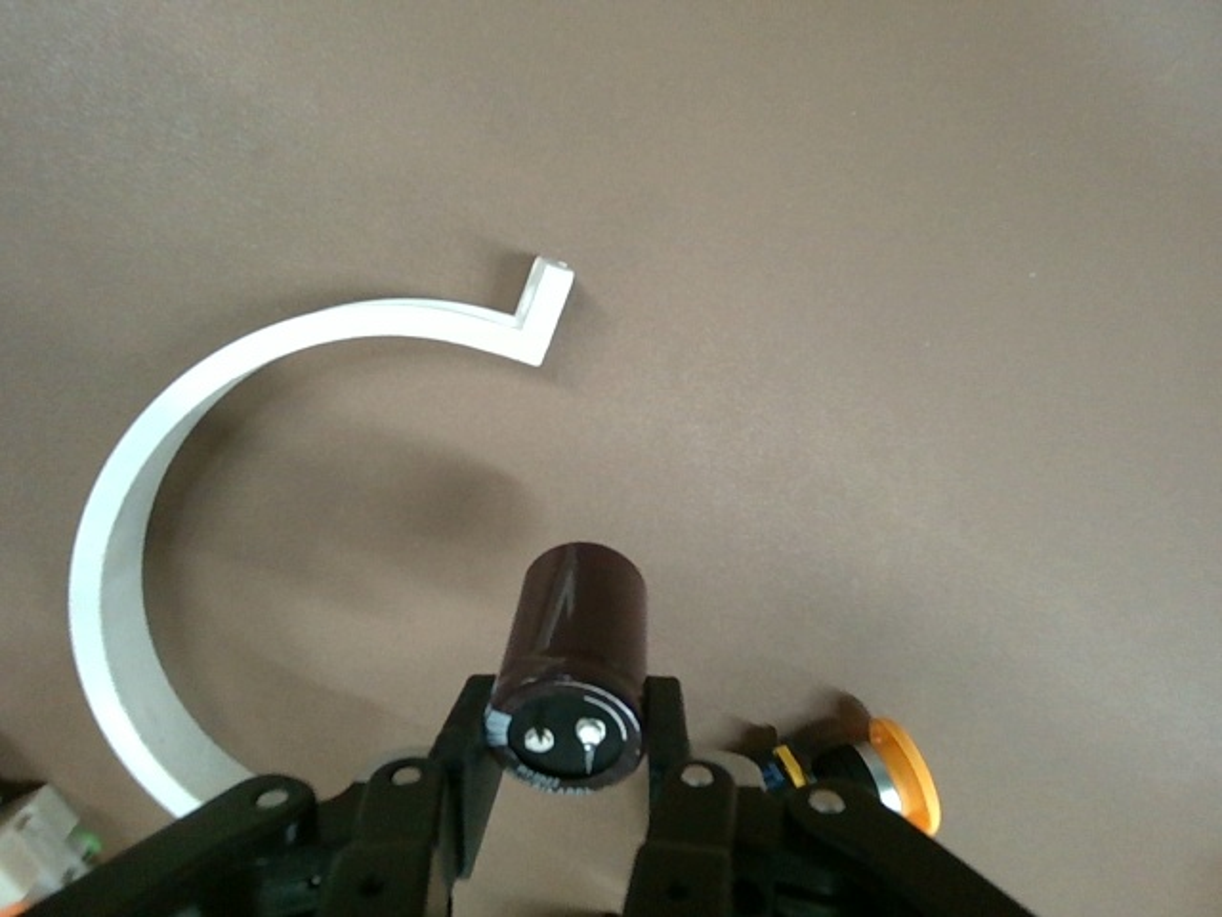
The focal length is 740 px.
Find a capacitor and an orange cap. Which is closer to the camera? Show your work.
Capacitor: pixel (569, 660), depth ≈ 13.6 cm
Orange cap: pixel (913, 774), depth ≈ 23.6 cm
Comparison: 13.6 < 23.6
Closer: capacitor
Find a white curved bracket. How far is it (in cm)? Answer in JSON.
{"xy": [134, 533], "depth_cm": 18.3}
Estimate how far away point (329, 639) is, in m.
0.210
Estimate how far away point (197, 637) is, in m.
0.201
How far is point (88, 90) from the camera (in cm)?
17.1
